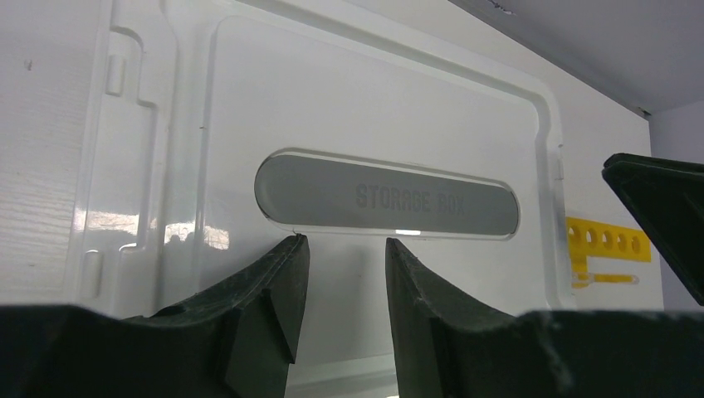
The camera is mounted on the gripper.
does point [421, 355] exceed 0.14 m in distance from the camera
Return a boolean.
false
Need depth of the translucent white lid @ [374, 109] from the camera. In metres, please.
0.190 m
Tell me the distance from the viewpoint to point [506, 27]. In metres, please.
0.530 m
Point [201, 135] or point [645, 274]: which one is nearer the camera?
point [201, 135]
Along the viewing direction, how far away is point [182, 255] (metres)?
0.135 m
